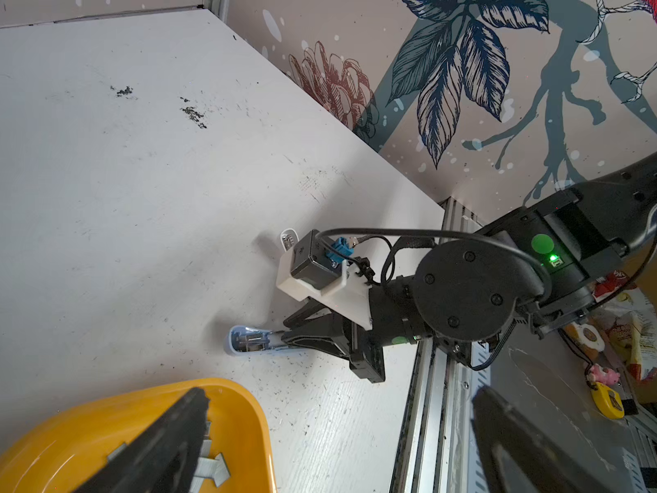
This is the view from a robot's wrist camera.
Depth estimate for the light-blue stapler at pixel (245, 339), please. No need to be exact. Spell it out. Thirty-one centimetres
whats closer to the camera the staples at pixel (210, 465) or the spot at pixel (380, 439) The staples at pixel (210, 465)
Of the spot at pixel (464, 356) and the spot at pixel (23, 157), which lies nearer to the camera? The spot at pixel (23, 157)
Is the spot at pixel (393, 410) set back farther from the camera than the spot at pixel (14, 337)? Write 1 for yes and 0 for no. 1
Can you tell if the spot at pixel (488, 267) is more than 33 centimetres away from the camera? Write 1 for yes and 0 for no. 0
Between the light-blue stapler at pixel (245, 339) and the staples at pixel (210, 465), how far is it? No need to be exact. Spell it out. Ten centimetres
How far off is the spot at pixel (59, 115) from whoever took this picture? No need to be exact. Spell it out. Thirty-five centimetres
